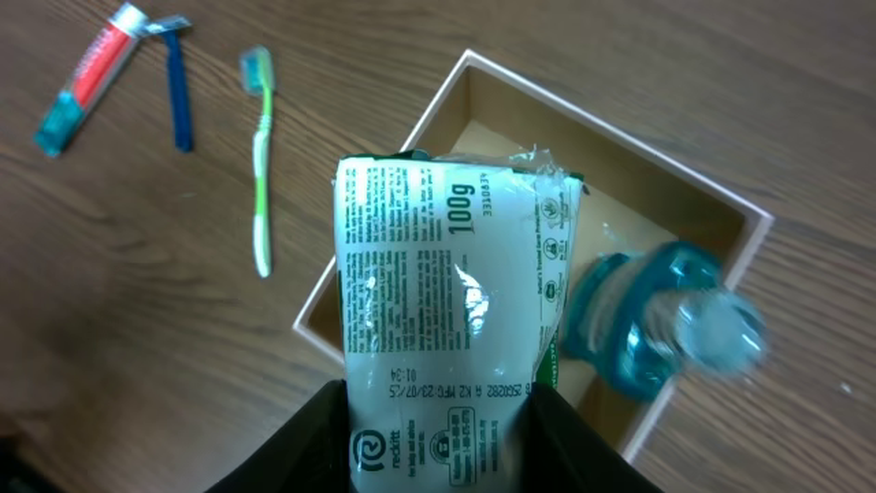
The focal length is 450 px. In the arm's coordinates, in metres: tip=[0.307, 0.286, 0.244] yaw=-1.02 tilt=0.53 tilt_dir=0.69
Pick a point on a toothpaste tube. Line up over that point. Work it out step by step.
Toothpaste tube: pixel (114, 45)
Going straight down, the gripper lands at: (433, 407)
Offset right in the image: about -0.291 m
Offset up in the image: about 0.227 m
Image right, in the arm's axes = (cos(yaw), sin(yaw)) = (cos(-1.02), sin(-1.02)) = (0.523, -0.852)
Image up, in the arm's axes = (-sin(yaw), cos(yaw)) = (0.852, 0.523)
Move = offset right * image right + offset up * image up = -0.291 * (0.523, -0.852) + 0.227 * (0.852, 0.523) = (0.041, 0.367) m
Goal = tip + move = (0.307, 0.286) + (0.041, 0.367) = (0.348, 0.653) m
Distance to move = sqrt(0.041^2 + 0.367^2) = 0.369 m
Lined up before moving (within 0.02 m)? 0.369 >= 0.02, so no
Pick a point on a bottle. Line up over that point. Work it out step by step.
Bottle: pixel (659, 322)
Going straight down, the gripper lands at: (433, 407)
Offset right in the image: about 0.084 m
Offset up in the image: about 0.013 m
Image right, in the arm's axes = (cos(yaw), sin(yaw)) = (cos(-1.02), sin(-1.02)) = (0.523, -0.852)
Image up, in the arm's axes = (-sin(yaw), cos(yaw)) = (0.852, 0.523)
Move = offset right * image right + offset up * image up = 0.084 * (0.523, -0.852) + 0.013 * (0.852, 0.523) = (0.055, -0.065) m
Goal = tip + move = (0.307, 0.286) + (0.055, -0.065) = (0.362, 0.221) m
Distance to move = sqrt(0.055^2 + (-0.065)^2) = 0.085 m
Lined up before moving (within 0.02 m)? 0.085 >= 0.02, so no
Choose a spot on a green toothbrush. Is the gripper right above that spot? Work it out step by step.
Green toothbrush: pixel (256, 69)
Going straight down, the gripper lands at: (433, 407)
Offset right in the image: about -0.168 m
Offset up in the image: about 0.205 m
Image right, in the arm's axes = (cos(yaw), sin(yaw)) = (cos(-1.02), sin(-1.02)) = (0.523, -0.852)
Image up, in the arm's axes = (-sin(yaw), cos(yaw)) = (0.852, 0.523)
Move = offset right * image right + offset up * image up = -0.168 * (0.523, -0.852) + 0.205 * (0.852, 0.523) = (0.087, 0.250) m
Goal = tip + move = (0.307, 0.286) + (0.087, 0.250) = (0.394, 0.536) m
Distance to move = sqrt(0.087^2 + 0.250^2) = 0.265 m
Lined up (within 0.02 m)? 0.265 >= 0.02, so no
